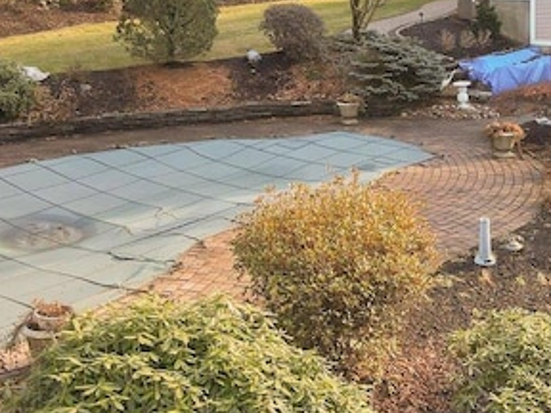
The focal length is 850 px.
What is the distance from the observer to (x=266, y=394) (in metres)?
3.43

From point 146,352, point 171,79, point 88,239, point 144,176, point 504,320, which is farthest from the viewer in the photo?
point 171,79

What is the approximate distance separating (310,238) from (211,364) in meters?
1.84

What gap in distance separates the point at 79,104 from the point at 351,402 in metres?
11.6

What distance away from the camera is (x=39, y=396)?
140 inches

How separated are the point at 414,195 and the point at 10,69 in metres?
7.31

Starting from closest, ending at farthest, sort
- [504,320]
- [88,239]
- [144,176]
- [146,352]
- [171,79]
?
1. [146,352]
2. [504,320]
3. [88,239]
4. [144,176]
5. [171,79]

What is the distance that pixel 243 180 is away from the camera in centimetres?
1107

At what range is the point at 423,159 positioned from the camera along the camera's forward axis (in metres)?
11.8

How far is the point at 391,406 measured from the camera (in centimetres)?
513

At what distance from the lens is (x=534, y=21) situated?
742 inches

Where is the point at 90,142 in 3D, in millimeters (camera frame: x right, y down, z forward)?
(-2791, -1004, 13361)

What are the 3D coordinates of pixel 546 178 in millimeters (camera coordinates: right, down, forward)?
(3378, -329, 10286)

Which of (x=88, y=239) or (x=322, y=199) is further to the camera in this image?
(x=88, y=239)

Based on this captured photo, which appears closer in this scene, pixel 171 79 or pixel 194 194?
pixel 194 194

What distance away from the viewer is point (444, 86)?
604 inches

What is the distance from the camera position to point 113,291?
25.0 feet

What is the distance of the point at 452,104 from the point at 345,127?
2.36 meters

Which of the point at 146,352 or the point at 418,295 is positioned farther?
the point at 418,295

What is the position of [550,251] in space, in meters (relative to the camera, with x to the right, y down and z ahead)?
(2.57, 0.43, 7.78)

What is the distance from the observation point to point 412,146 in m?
12.6

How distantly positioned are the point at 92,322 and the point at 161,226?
5.58 meters

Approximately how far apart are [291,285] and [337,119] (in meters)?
9.85
